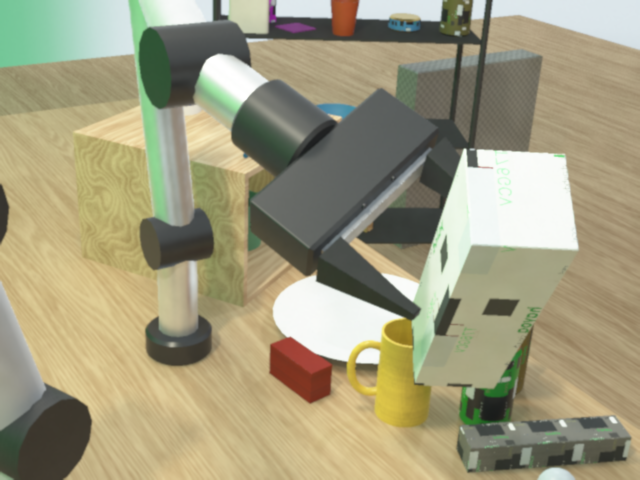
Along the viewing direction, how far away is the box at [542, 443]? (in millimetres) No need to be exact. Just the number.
1006
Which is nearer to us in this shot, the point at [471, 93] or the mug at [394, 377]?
mug at [394, 377]
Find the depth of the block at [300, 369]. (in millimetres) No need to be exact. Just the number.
1105
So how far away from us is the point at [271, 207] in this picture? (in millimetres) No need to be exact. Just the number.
662
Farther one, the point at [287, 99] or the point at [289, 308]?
point at [289, 308]
